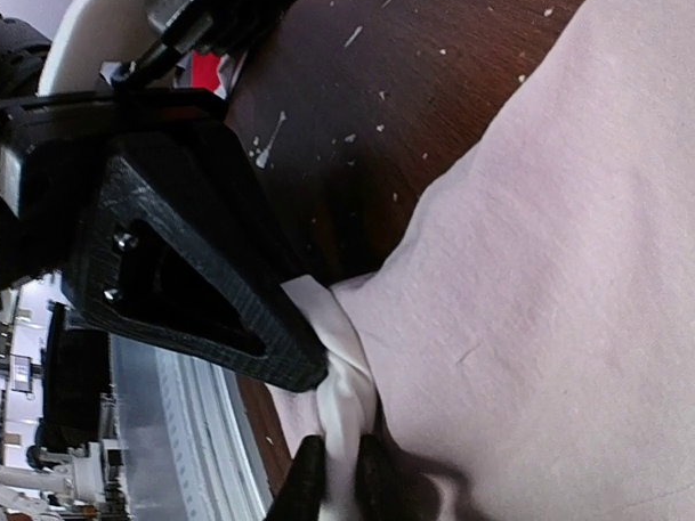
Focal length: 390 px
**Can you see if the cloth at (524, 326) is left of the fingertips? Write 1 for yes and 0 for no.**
0

